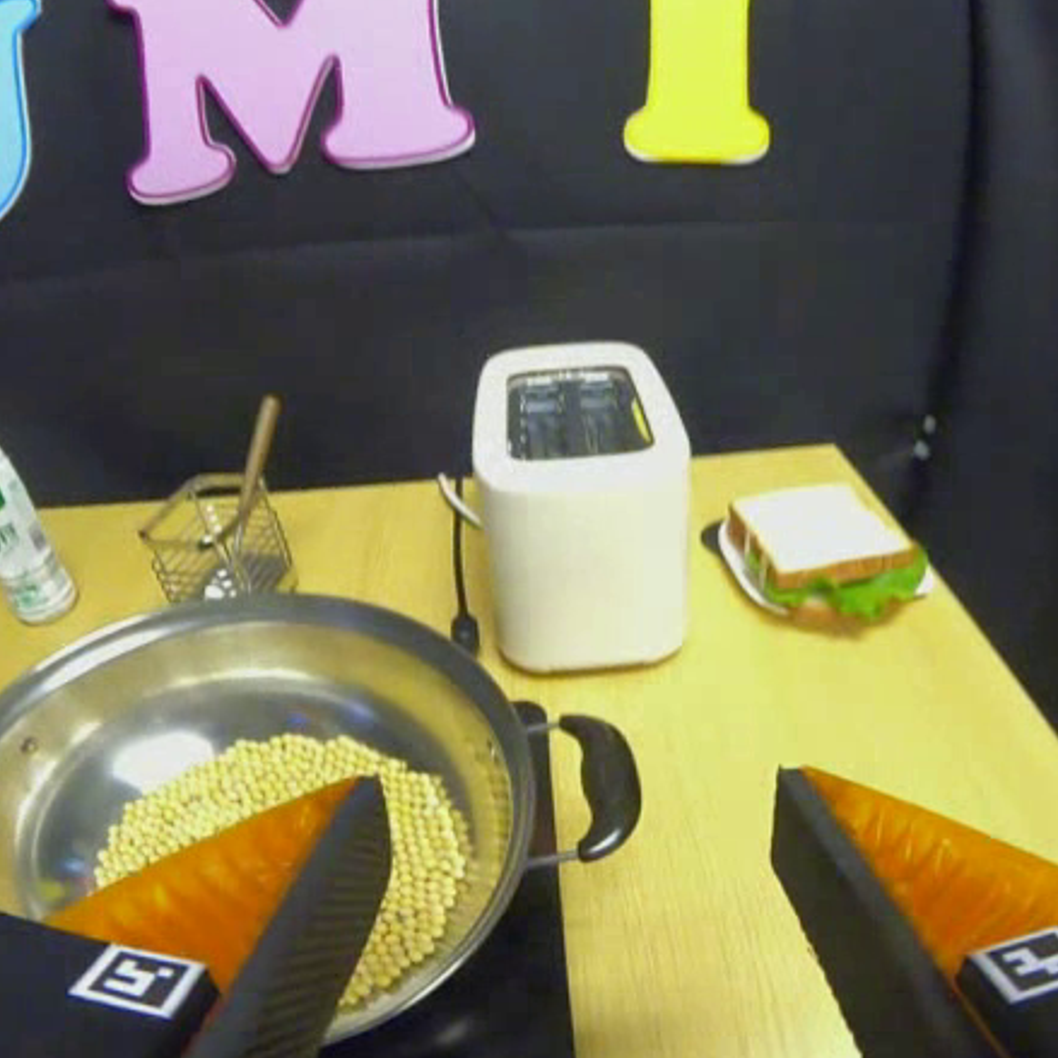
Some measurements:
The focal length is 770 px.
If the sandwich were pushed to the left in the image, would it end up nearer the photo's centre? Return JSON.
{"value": "yes"}
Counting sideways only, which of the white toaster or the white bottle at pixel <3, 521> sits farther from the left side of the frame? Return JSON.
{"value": "the white toaster"}
